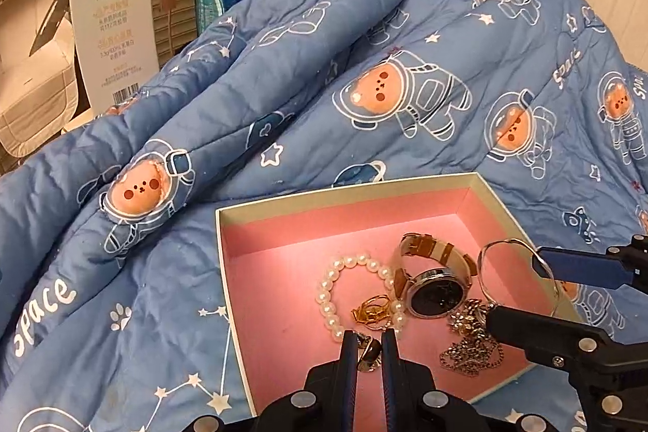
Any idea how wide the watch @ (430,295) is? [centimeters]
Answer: 5.3 centimeters
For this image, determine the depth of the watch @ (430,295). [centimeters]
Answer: 19.4 centimeters
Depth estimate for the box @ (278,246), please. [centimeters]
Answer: 22.2 centimeters
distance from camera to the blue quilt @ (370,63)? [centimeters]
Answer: 25.3 centimeters
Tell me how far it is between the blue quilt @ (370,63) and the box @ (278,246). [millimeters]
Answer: 185 millimeters
